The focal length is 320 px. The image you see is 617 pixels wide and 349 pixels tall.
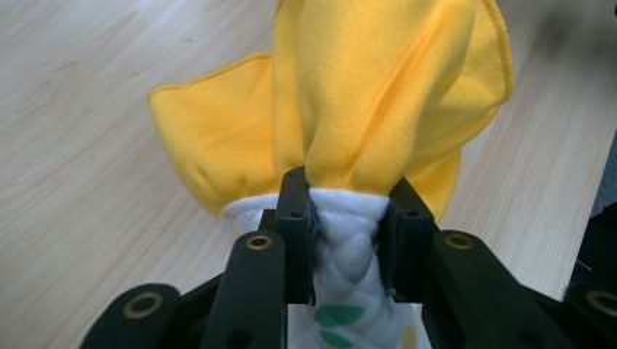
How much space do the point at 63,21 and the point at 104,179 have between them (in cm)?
16.9

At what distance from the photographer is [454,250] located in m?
0.068

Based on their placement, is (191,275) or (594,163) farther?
(594,163)

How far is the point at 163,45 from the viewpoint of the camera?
275 millimetres

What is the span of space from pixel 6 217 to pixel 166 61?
0.163 m

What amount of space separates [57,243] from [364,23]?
0.245 meters

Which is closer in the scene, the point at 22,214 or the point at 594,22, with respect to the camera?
the point at 22,214

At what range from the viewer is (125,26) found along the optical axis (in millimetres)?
282

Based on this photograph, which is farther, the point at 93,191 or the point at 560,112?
the point at 560,112

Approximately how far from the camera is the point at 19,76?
0.855ft

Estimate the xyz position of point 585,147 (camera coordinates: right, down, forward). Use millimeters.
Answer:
(215, -21, 243)

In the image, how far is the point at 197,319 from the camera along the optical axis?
6.6 cm

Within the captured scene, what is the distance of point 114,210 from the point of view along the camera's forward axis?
22.2 centimetres

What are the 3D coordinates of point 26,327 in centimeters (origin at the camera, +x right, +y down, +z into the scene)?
(-17.4, 9.5, 19.4)

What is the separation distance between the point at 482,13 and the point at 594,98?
0.258 metres

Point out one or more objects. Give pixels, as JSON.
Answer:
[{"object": "cloth", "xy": [379, 109]}]

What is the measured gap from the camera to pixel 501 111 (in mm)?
254

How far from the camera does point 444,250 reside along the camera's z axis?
6.9 cm
